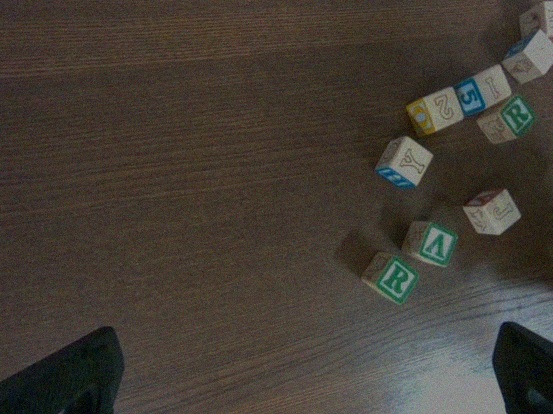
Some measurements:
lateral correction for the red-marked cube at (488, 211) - right
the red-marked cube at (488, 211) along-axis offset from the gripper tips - 22.3cm
